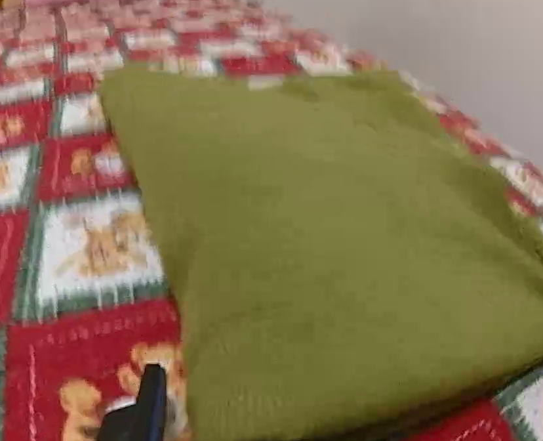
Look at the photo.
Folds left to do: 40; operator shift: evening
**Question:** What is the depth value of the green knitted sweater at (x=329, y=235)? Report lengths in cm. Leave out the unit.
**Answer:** 14.2

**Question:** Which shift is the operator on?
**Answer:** The evening shift

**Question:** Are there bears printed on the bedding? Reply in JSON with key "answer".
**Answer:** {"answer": "yes"}

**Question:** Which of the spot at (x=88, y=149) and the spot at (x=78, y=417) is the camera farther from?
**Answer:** spot at (x=88, y=149)

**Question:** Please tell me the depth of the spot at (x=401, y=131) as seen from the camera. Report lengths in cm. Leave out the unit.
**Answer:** 25.7

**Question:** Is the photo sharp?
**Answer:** No, the photo is somewhat blurry.

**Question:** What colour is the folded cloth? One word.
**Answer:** Green

